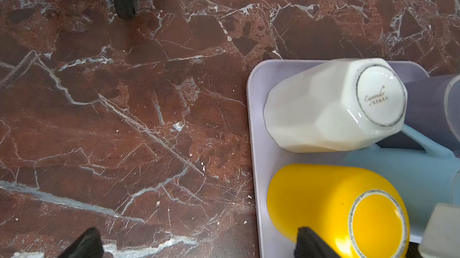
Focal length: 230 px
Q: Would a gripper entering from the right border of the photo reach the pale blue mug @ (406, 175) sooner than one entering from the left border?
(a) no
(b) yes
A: b
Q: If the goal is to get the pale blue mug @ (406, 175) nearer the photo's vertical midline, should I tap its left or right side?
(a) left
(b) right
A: b
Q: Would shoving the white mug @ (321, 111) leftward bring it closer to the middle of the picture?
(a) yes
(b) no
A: a
